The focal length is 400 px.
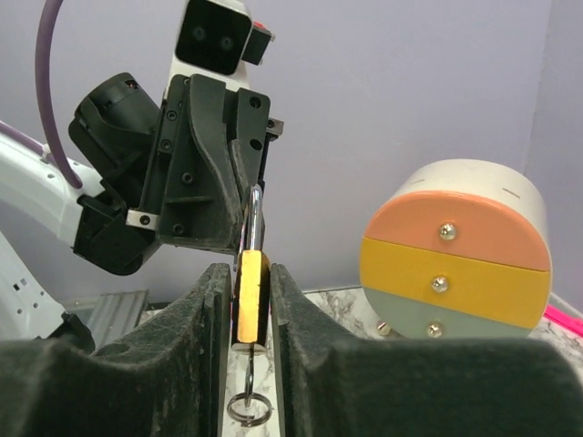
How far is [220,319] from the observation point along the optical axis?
102mm

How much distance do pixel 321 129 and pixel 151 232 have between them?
44.6 cm

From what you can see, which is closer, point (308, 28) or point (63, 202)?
point (63, 202)

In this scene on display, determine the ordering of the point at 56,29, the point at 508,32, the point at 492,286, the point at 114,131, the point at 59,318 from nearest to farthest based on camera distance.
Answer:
the point at 114,131 → the point at 59,318 → the point at 492,286 → the point at 56,29 → the point at 508,32

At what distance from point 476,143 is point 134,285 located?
706 mm

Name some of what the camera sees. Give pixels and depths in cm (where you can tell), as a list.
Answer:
- brass padlock [251, 295]: 12.7 cm
- silver shackle [255, 218]: 16.1 cm
- ring [247, 403]

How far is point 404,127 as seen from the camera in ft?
2.342

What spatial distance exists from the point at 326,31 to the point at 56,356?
26.78 inches

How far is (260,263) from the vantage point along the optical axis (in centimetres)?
13.4

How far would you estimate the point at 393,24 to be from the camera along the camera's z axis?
2.115 ft

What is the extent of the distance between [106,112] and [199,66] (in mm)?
97

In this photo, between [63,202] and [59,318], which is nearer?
[63,202]

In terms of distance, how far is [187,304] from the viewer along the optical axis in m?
0.100

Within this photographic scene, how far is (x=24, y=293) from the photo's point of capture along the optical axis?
0.420m

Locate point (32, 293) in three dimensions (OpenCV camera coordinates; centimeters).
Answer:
(-29.6, 8.6, 42.7)

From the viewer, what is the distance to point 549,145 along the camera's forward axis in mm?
713

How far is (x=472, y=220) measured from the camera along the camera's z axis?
1.591 feet

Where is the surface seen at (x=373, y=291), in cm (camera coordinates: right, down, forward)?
(11.9, 10.7, 58.8)
